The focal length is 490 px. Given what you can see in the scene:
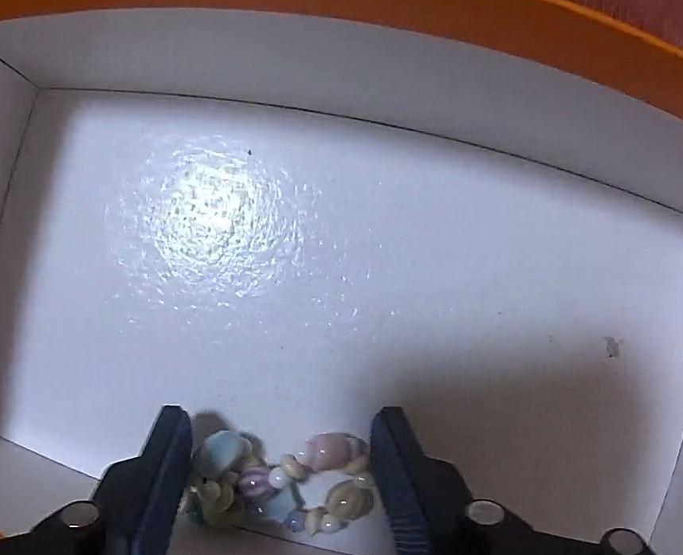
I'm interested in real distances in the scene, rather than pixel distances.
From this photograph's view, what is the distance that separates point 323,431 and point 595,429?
0.08 meters

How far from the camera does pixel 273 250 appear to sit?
0.429 feet

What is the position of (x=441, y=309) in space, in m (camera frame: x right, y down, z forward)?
(0.027, 0.008, 0.129)

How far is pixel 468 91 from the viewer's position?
105 millimetres

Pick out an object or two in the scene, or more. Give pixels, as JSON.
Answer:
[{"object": "pastel shell-and-bead bracelet", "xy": [280, 485]}]

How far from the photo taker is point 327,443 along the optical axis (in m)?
0.12

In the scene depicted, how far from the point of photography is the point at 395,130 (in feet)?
0.43

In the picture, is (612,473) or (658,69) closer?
(658,69)

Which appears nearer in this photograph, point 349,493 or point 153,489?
point 153,489

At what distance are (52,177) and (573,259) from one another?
6.27 inches

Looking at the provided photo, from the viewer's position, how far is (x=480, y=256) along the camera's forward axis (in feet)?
0.42

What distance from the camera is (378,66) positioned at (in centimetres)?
10.2

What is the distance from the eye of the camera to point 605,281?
0.13m

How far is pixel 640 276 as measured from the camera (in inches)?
5.04

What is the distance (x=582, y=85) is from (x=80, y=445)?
16.4 cm

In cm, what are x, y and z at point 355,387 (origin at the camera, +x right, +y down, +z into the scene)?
(0.4, 2.9, 12.7)

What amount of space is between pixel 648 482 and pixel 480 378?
0.07m

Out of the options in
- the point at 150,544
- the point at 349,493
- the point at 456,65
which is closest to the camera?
the point at 150,544
